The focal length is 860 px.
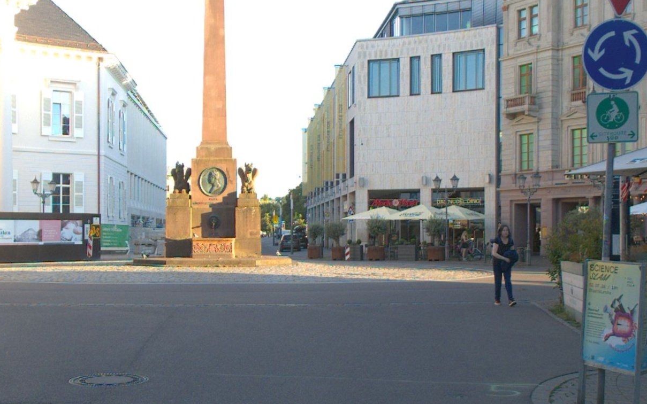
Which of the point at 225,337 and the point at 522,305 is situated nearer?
the point at 225,337

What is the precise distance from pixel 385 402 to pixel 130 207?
6913cm

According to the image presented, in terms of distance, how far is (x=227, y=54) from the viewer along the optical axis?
34022 mm

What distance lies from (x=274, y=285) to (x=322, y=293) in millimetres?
2326

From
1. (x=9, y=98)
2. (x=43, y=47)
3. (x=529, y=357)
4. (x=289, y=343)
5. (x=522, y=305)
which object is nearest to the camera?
(x=529, y=357)

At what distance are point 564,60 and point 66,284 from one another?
37318 mm

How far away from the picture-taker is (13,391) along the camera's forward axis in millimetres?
7671

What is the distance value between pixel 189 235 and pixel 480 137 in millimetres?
29213

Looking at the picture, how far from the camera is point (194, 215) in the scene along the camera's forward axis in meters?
32.7

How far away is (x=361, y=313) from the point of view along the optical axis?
15.9 metres

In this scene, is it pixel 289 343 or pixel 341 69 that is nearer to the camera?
pixel 289 343

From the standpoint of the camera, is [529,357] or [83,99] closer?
[529,357]

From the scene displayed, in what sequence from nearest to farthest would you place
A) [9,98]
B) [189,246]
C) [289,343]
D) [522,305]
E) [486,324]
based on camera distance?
[289,343] < [486,324] < [522,305] < [189,246] < [9,98]

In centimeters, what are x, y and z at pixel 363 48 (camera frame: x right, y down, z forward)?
(272, -1006, 6010)

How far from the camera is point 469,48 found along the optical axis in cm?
5725

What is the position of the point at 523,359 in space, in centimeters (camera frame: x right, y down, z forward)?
(241, 182, 1056)

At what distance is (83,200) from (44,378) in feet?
167

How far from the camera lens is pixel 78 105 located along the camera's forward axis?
57615 mm

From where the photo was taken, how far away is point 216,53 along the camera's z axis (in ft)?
110

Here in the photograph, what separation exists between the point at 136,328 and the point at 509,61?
4549 centimetres

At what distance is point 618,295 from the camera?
45.4 ft

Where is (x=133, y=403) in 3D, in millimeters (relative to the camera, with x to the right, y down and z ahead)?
(-1629, 1649, 7297)

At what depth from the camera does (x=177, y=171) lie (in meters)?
33.2
